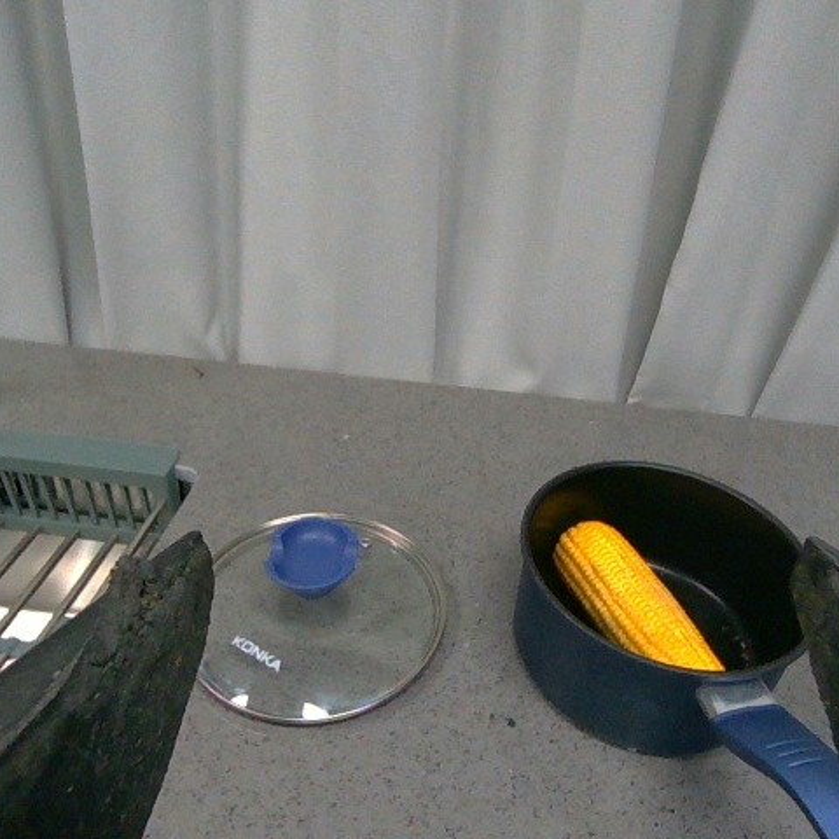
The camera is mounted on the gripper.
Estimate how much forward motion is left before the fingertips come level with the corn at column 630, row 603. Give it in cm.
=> The approach depth from the fingertips to the corn at column 630, row 603 is about 22.4 cm.
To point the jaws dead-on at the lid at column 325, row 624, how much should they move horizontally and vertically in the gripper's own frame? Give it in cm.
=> The in-plane displacement from the gripper axis to the lid at column 325, row 624 amounts to 7.9 cm left and 26.8 cm down.
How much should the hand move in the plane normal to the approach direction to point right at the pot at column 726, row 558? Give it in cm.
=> The alignment correction needed for the pot at column 726, row 558 in the tool frame is 18.5 cm right and 23.7 cm down.
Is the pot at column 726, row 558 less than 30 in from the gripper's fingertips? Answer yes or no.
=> Yes
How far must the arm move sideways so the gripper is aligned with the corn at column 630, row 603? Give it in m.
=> The left-right offset of the corn at column 630, row 603 with respect to the end effector is 0.106 m right.
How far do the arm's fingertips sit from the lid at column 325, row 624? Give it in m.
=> From the fingertips, the distance to the lid at column 325, row 624 comes to 0.374 m.
